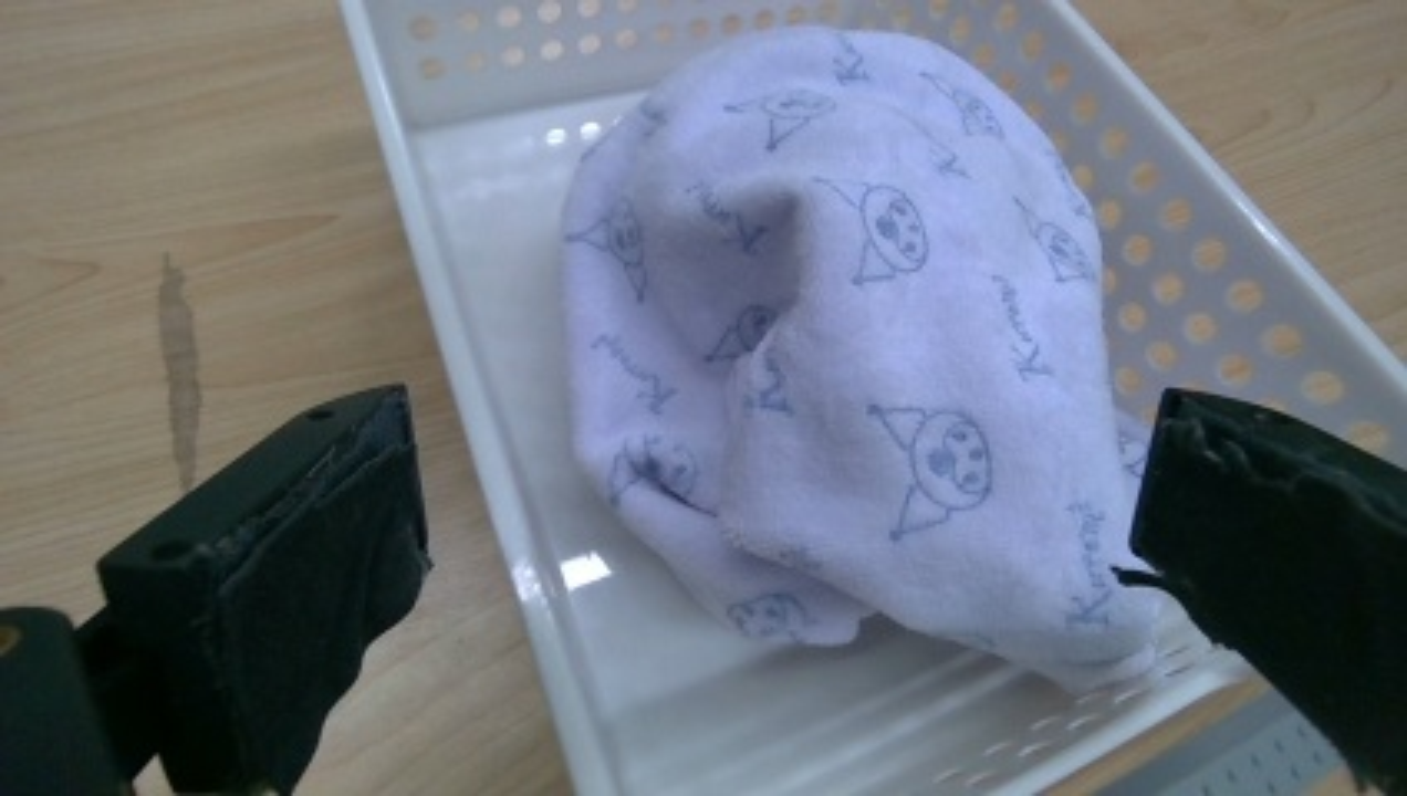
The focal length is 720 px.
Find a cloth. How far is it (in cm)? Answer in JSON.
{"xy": [841, 402], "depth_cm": 14.5}
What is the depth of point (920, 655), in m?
0.20
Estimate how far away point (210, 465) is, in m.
0.20
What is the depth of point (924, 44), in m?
0.22
